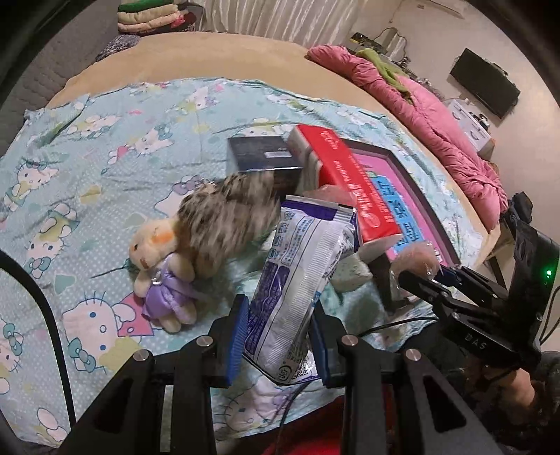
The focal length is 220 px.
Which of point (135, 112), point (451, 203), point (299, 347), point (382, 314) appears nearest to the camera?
point (299, 347)

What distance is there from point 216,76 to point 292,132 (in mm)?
412

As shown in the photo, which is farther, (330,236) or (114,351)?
(114,351)

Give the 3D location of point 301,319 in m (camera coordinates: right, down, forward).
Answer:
(0.012, 0.037, 0.103)

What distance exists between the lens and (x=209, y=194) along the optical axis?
180mm

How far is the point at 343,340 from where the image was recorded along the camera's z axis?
76mm

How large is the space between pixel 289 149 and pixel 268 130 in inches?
6.12

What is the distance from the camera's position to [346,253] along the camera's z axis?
0.113 meters

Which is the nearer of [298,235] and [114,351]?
[298,235]

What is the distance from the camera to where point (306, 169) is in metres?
0.230

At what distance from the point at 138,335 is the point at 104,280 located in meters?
0.066

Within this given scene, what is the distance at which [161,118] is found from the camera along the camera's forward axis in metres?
0.303

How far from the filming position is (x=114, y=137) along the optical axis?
25.4cm

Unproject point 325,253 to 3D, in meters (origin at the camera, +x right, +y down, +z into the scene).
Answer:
(0.024, 0.004, 0.106)

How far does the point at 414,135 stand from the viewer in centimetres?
69.2

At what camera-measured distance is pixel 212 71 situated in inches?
17.74

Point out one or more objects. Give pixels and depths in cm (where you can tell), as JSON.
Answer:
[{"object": "cat-print sheet", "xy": [88, 147]}, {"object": "small plush bear", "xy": [161, 270], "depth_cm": 16.3}]

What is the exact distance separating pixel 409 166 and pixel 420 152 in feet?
0.510
